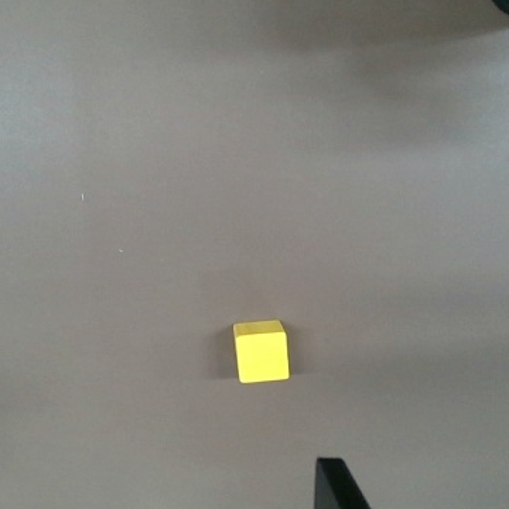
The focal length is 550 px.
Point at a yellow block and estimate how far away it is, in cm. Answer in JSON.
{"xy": [263, 361], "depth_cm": 54.1}
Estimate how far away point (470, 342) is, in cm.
58.4
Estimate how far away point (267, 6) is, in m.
0.53
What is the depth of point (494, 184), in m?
0.56
